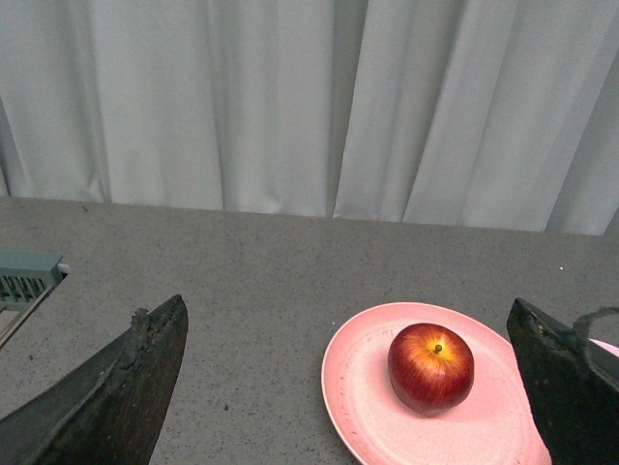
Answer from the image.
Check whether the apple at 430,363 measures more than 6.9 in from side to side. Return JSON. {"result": false}
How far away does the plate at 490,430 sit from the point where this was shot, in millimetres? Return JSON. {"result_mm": 362}
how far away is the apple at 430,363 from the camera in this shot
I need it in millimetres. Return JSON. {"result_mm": 344}
